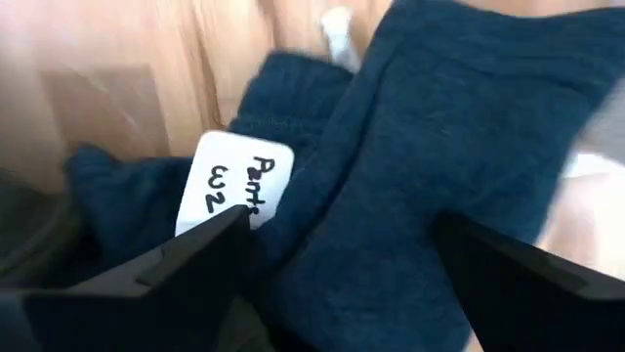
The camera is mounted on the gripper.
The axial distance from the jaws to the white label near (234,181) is 0.7 centimetres.
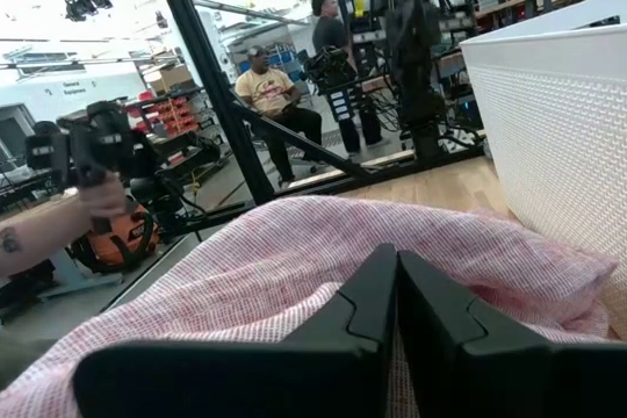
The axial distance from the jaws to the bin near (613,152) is 10.7 centimetres.
